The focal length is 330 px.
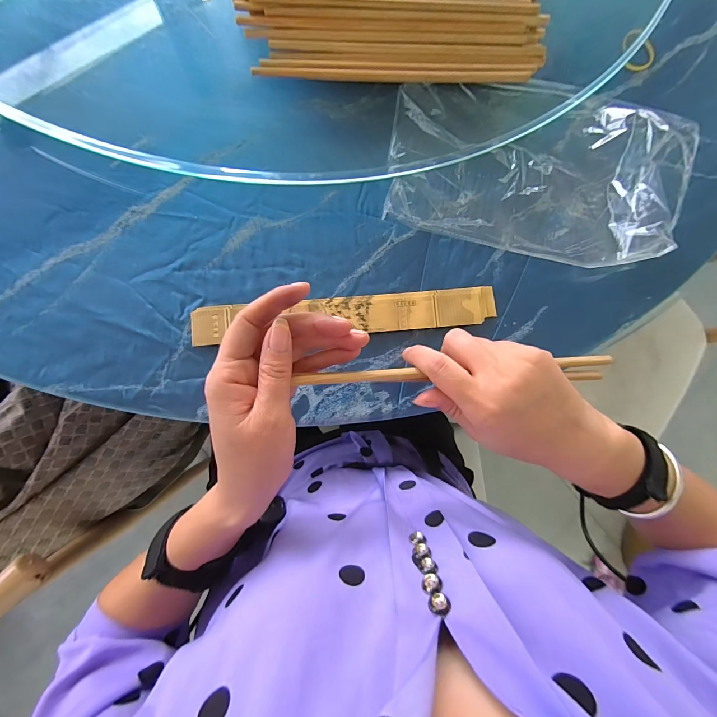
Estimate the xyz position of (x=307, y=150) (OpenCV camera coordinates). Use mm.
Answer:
(-48, -198, 317)

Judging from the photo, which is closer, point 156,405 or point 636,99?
point 156,405

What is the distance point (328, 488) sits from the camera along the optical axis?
336 millimetres

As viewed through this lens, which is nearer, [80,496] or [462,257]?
[462,257]

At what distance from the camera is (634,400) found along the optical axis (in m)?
0.675

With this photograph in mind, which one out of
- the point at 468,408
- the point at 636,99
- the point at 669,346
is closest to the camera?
the point at 468,408

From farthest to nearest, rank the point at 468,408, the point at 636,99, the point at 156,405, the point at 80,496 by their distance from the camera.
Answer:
the point at 80,496 → the point at 636,99 → the point at 156,405 → the point at 468,408

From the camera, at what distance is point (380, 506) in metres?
0.281

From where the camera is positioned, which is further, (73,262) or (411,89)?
(411,89)

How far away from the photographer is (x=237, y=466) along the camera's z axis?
0.197 m

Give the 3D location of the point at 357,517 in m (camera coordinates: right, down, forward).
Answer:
(-0.001, 0.130, 0.272)

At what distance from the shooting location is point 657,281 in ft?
1.152

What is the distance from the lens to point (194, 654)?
188 mm

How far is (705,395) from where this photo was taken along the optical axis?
122.5 centimetres

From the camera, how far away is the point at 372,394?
315 millimetres

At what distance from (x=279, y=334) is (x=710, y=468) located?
172.9 centimetres

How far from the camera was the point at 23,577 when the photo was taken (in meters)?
0.315

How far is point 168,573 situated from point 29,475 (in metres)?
0.355

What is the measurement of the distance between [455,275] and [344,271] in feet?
0.369

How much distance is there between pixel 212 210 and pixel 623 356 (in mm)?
775

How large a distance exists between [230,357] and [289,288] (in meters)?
0.054

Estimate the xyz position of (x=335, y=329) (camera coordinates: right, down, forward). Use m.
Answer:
(-0.015, -0.019, 0.211)

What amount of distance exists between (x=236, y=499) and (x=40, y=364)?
22.3 centimetres
